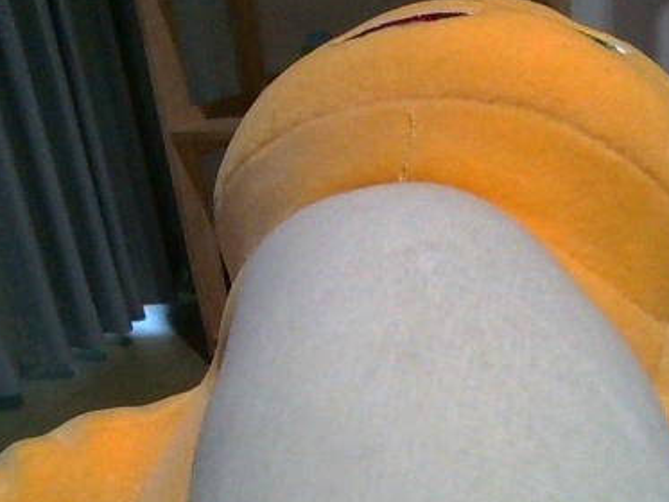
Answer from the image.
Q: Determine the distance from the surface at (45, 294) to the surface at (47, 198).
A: Approximately 17 cm
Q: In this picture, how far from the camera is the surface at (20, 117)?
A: Approximately 122 cm
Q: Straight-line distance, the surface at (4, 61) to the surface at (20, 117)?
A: Approximately 9 cm
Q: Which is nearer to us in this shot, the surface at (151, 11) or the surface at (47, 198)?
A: The surface at (151, 11)
